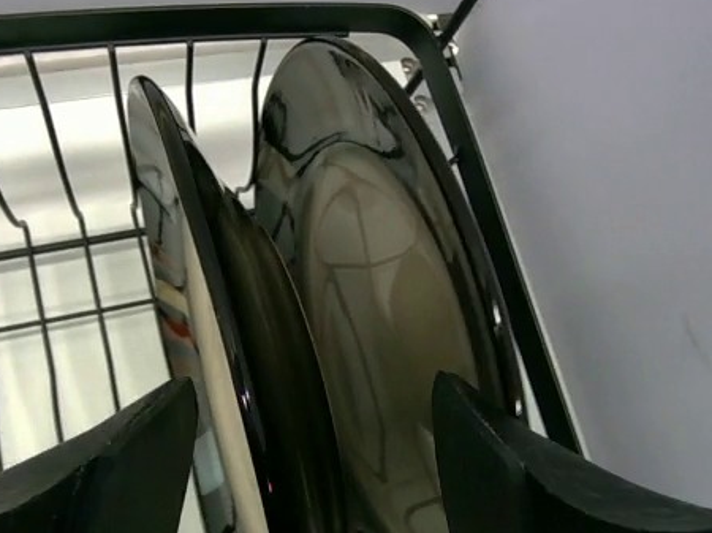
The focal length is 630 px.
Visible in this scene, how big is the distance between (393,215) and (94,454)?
97 mm

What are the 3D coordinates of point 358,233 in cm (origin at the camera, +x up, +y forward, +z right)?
(0.9, 18.0, 0.1)

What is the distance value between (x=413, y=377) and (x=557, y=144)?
0.253 meters

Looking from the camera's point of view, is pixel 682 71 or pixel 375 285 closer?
pixel 375 285

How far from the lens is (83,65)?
361 millimetres

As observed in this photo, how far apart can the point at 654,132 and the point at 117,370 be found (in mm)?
291

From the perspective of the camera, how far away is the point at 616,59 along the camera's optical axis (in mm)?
320

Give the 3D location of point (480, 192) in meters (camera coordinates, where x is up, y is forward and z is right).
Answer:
(0.026, 0.227, 0.044)

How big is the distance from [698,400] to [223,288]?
0.281 meters

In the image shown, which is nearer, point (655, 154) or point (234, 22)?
point (234, 22)

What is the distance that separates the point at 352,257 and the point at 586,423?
0.894 feet

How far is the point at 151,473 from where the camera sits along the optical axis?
112mm

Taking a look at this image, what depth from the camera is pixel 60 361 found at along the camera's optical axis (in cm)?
30.8

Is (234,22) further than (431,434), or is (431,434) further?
(234,22)

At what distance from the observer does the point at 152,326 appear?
0.327 meters

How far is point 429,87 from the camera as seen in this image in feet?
0.785

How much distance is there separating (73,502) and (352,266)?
0.114m

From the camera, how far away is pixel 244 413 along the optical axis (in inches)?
4.57

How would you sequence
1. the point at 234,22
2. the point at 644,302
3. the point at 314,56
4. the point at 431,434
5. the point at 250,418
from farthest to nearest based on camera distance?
the point at 644,302 > the point at 234,22 > the point at 314,56 > the point at 431,434 > the point at 250,418

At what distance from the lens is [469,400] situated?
0.406 ft

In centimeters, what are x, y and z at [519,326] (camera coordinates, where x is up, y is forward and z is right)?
(-2.1, 21.4, 5.6)

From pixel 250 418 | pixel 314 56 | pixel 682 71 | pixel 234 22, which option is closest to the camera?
pixel 250 418

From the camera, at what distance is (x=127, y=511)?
0.326ft
